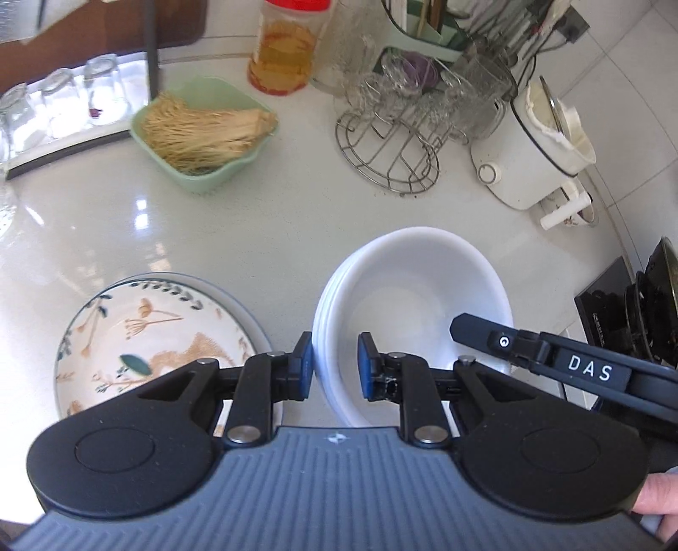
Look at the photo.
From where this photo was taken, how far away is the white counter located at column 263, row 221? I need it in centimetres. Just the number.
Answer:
33.2
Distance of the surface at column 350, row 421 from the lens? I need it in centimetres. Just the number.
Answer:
13.1
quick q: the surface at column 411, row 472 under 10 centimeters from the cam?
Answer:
Yes.
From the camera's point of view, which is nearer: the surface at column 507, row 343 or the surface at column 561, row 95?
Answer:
surface at column 507, row 343
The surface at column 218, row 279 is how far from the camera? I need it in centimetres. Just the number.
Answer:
29.2
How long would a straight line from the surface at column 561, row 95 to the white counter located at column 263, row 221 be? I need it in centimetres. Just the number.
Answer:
106.9
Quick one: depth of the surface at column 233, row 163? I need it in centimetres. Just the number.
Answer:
27.4
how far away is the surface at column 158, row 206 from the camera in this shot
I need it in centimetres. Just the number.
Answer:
29.6
